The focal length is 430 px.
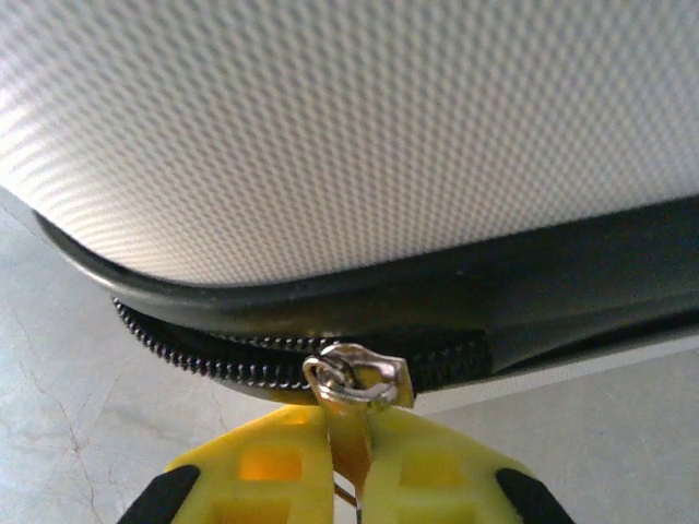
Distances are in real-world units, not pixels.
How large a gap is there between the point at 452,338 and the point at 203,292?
0.128ft

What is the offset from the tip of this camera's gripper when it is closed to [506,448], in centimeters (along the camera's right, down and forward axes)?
(5.3, 2.7, 5.1)

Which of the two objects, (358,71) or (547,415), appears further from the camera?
(547,415)

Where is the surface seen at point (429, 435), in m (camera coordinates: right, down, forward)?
(0.015, 0.030, 0.074)

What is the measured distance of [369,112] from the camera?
0.153 feet

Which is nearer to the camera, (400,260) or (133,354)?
(400,260)

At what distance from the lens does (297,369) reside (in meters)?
0.07

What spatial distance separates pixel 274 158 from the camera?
49 millimetres

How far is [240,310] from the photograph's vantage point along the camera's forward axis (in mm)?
62

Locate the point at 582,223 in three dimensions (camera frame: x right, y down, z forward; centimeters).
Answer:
(3.2, -0.5, 5.7)

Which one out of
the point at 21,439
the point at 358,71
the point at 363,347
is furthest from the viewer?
the point at 21,439

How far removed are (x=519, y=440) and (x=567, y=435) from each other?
0.051 feet

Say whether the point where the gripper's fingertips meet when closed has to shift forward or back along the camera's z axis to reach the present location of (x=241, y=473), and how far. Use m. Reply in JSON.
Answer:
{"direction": "back", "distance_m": 0.026}

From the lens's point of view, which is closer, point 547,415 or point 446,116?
point 446,116

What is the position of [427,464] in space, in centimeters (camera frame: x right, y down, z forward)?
(1.4, 3.3, 7.1)

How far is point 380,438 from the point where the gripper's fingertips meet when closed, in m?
0.02

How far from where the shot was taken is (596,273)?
2.40 inches

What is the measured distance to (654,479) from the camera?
132 millimetres

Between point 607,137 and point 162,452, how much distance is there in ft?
0.59

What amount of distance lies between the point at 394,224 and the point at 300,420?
0.143 feet

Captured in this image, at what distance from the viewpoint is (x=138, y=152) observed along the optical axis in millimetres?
47

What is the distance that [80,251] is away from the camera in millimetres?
63

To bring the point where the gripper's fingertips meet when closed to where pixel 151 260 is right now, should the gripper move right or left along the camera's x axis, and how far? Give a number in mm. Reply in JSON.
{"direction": "left", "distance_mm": 28}

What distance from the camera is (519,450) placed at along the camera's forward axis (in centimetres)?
14.3

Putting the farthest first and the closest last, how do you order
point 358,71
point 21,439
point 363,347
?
1. point 21,439
2. point 363,347
3. point 358,71
